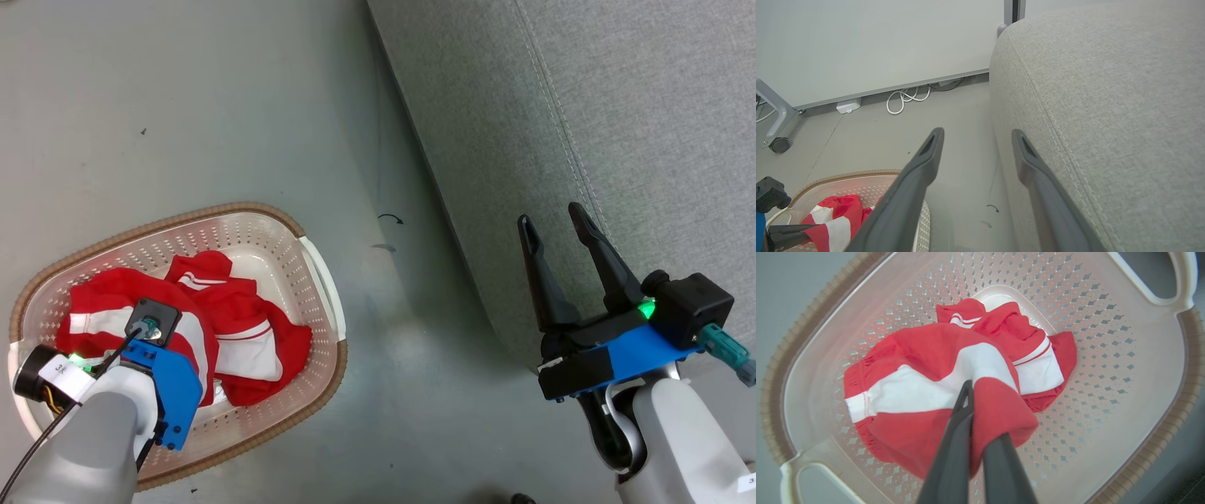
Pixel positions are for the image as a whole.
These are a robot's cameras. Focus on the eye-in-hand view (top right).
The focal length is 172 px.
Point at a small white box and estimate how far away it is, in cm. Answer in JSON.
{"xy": [847, 106], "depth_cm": 74.5}
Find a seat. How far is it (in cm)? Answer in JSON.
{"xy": [1107, 104], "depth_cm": 14.9}
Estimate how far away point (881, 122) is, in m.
0.69
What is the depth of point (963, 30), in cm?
59.4
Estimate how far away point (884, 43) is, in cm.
58.1
